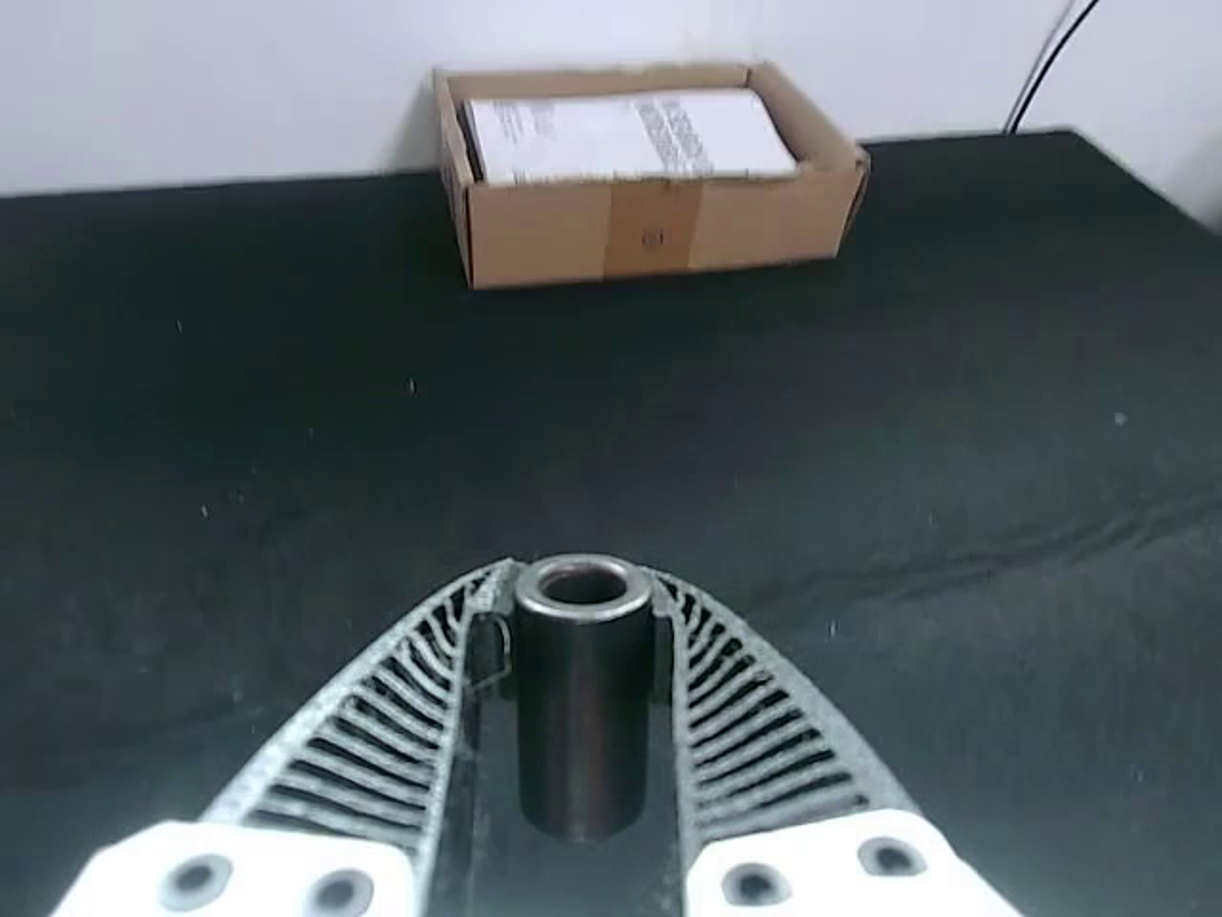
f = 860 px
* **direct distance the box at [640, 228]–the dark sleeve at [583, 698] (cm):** 29.7
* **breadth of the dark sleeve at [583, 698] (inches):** 0.7
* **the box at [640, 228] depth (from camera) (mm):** 380
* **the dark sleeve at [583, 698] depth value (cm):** 11.6
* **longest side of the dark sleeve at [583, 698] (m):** 0.041
